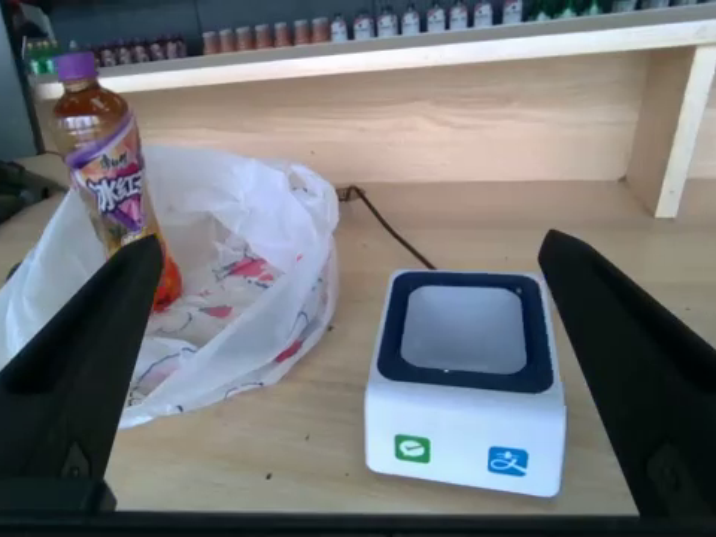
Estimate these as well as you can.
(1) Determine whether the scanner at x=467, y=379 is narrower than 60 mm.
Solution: no
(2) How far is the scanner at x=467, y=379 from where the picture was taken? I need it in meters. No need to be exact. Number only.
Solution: 0.26
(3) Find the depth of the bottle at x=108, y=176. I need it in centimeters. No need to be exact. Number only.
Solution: 39
